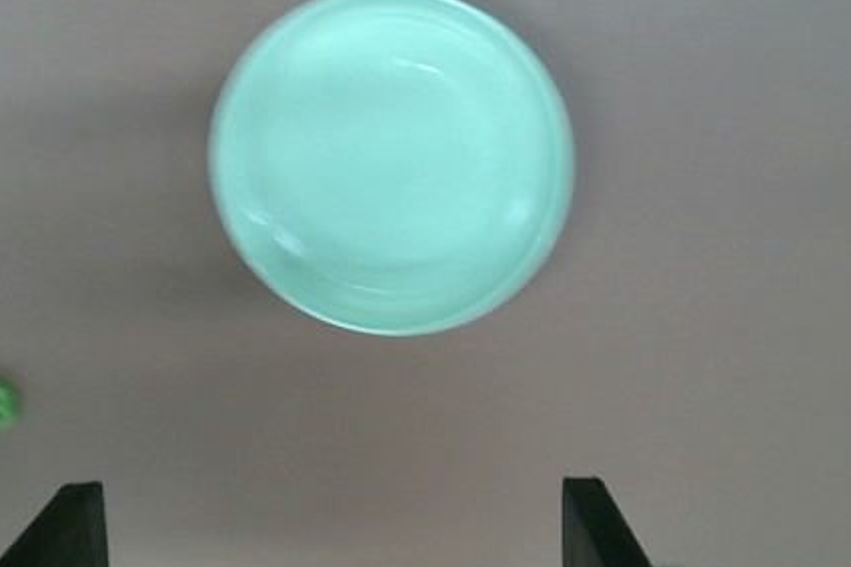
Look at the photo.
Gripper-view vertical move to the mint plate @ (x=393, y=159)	up
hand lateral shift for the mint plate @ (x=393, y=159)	right 1.9 centimeters
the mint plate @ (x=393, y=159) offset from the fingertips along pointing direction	30.1 centimeters
